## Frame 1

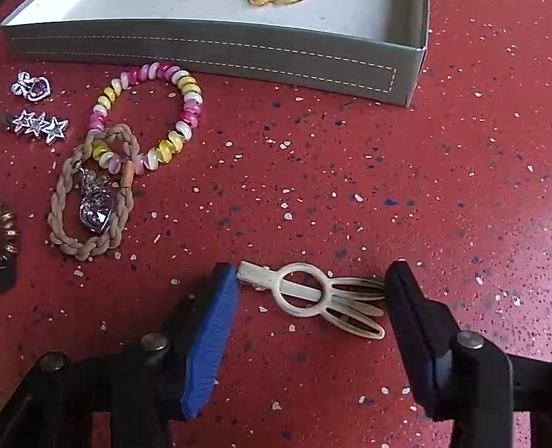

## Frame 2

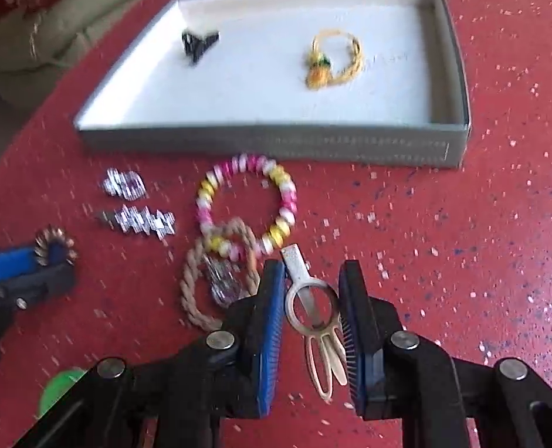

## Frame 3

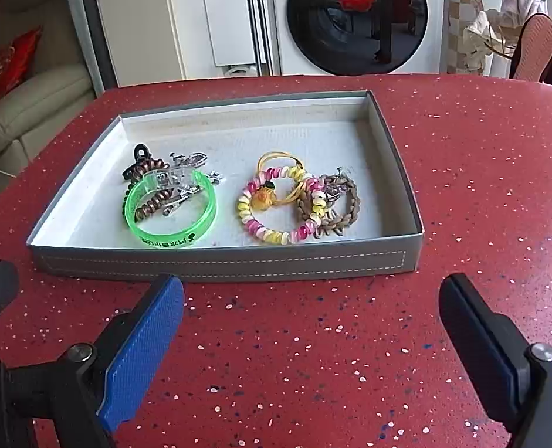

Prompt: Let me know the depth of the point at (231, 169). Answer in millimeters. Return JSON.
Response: {"estimate_mm": 326}

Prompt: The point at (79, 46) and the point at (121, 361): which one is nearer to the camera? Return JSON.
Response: {"estimate": "point at (121, 361)"}

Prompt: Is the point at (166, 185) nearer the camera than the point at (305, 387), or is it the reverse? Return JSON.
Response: {"estimate": "point at (305, 387)"}

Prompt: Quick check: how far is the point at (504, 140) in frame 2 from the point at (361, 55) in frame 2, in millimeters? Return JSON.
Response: {"estimate_mm": 129}

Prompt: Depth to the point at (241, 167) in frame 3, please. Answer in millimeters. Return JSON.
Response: {"estimate_mm": 326}

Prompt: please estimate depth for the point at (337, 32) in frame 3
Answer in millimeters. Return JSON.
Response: {"estimate_mm": 1111}

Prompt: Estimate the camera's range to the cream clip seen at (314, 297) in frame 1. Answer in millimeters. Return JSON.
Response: {"estimate_mm": 128}

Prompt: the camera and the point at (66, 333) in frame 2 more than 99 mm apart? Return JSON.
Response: {"estimate": true}

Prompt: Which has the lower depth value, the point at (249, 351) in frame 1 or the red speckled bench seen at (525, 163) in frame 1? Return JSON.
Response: {"estimate": "point at (249, 351) in frame 1"}

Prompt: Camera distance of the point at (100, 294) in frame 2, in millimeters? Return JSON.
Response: {"estimate_mm": 215}

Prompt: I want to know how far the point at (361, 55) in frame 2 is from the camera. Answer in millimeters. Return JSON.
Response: {"estimate_mm": 255}

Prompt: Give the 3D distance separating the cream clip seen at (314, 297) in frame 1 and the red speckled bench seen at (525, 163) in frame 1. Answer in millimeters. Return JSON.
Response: {"estimate_mm": 123}

